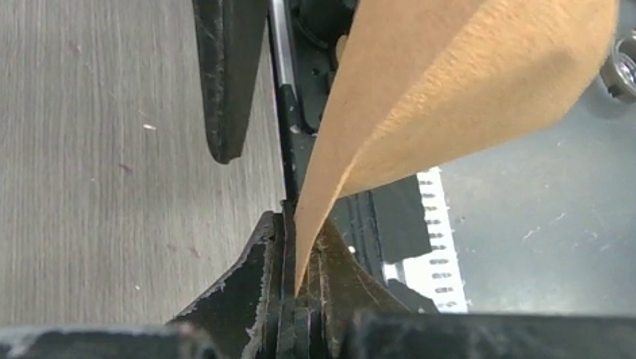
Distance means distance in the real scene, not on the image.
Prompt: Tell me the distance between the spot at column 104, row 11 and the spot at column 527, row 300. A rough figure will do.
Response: Approx. 40 centimetres.

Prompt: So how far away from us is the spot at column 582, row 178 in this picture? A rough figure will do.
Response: Approx. 56 centimetres.

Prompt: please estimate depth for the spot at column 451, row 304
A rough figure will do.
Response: Approx. 46 centimetres.

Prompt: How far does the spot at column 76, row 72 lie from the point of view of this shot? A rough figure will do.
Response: Approx. 40 centimetres.

